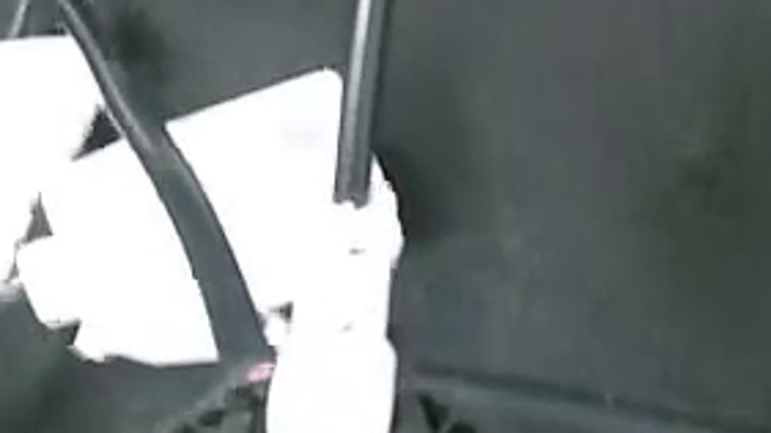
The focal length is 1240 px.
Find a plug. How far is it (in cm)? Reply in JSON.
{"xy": [31, 102], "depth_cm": 19.7}
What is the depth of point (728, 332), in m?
0.20
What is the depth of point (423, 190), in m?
0.21
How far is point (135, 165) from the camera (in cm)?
19.1
